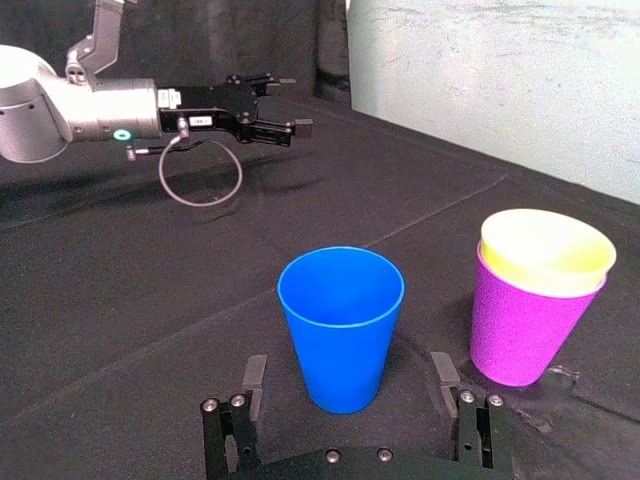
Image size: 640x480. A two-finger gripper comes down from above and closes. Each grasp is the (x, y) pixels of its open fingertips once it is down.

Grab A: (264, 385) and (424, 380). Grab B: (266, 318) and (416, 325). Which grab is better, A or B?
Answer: B

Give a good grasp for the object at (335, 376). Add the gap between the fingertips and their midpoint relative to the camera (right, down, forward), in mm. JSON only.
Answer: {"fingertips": [[262, 323], [418, 323]], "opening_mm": 85, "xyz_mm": [9, 42, 215]}

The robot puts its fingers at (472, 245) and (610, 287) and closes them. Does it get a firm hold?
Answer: Yes

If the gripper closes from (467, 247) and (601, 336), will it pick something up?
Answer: Yes

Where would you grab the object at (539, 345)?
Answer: [[455, 260], [617, 311]]

